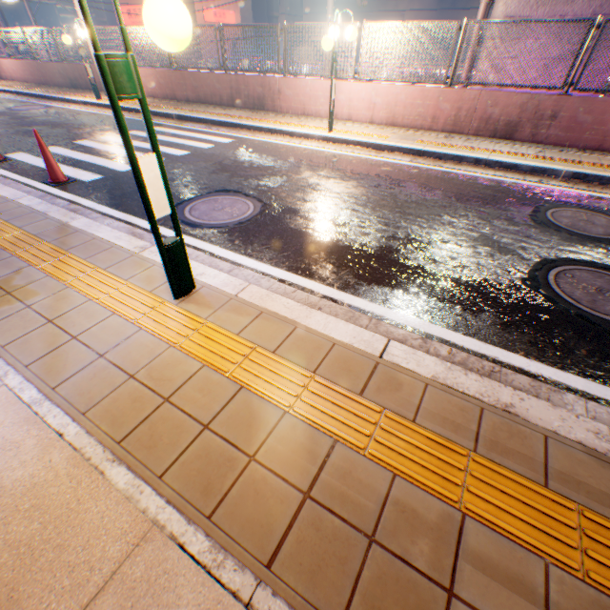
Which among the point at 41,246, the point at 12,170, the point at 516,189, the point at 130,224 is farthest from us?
the point at 12,170

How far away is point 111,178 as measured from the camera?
5773 millimetres

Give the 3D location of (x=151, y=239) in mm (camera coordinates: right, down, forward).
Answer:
(-1991, -845, 3945)

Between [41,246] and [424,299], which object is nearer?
[424,299]

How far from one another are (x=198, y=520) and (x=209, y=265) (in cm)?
260

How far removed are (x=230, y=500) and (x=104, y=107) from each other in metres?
15.4

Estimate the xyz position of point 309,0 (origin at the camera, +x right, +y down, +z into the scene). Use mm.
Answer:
(624, -44337, 44406)

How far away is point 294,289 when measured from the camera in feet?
10.4

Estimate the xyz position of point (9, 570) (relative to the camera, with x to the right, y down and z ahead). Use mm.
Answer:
(-1259, 1130, 1298)

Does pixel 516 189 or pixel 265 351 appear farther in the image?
pixel 516 189

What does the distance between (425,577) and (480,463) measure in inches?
25.2

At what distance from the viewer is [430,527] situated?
144 centimetres

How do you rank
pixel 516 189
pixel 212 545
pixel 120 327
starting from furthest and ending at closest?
pixel 516 189, pixel 120 327, pixel 212 545

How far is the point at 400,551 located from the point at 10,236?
4799mm

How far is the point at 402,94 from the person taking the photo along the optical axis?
8.27 meters

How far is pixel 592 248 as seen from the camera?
3.99 meters

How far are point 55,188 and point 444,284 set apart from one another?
6.49 metres

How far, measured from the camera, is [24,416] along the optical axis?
1.84m

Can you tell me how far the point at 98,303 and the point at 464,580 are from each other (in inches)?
120

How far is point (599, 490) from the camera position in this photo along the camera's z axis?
1.57 m

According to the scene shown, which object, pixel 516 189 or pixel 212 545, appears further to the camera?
pixel 516 189

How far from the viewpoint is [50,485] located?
5.08ft

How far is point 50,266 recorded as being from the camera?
307 cm
